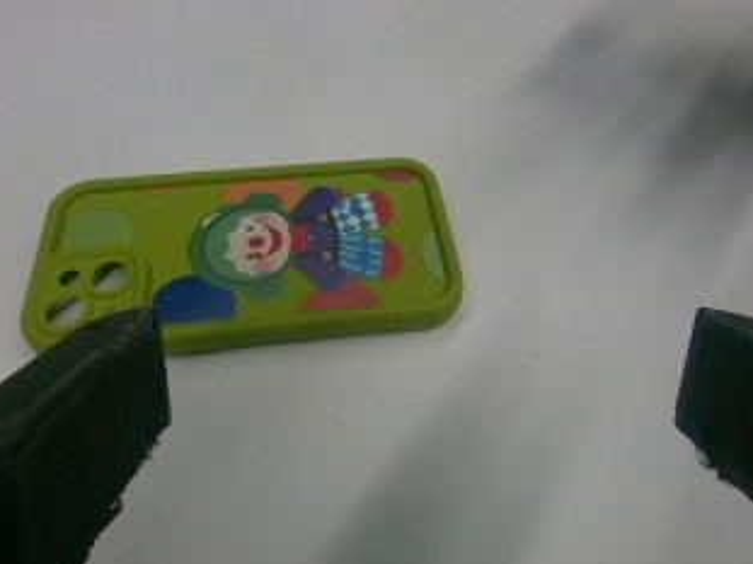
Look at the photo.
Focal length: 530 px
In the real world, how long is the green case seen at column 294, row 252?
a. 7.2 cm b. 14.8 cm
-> b. 14.8 cm
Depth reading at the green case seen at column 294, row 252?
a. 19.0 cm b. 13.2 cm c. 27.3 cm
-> a. 19.0 cm
